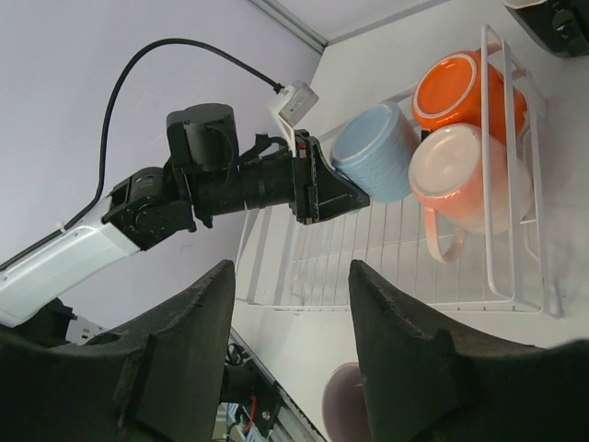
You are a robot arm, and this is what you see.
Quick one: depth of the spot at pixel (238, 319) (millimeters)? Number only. 791
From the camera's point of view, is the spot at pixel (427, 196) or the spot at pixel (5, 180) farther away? spot at pixel (5, 180)
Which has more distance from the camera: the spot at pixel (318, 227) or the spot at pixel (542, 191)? spot at pixel (318, 227)
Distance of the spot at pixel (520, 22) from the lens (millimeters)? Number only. 364
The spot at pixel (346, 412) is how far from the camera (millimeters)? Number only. 414
